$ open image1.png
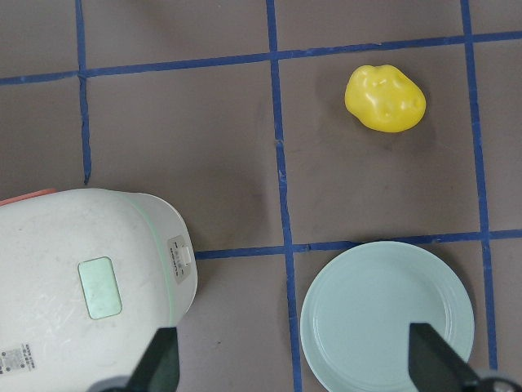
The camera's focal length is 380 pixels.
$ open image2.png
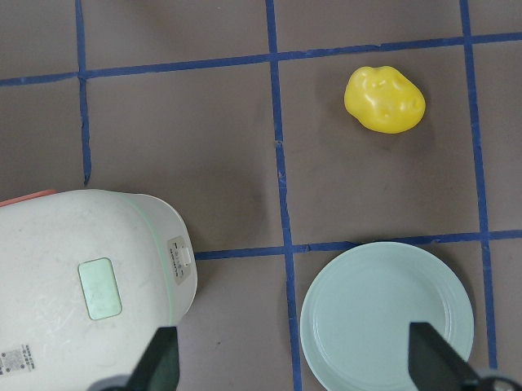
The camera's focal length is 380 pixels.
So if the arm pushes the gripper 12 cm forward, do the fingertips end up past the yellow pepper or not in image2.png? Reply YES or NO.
NO
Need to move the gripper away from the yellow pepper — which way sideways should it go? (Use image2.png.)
left
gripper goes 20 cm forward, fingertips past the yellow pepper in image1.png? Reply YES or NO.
NO
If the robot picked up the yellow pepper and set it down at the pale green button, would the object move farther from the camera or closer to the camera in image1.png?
closer
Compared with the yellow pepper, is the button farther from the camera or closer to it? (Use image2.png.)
closer
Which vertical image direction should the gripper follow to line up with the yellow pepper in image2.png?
up
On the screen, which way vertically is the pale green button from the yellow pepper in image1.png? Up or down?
down
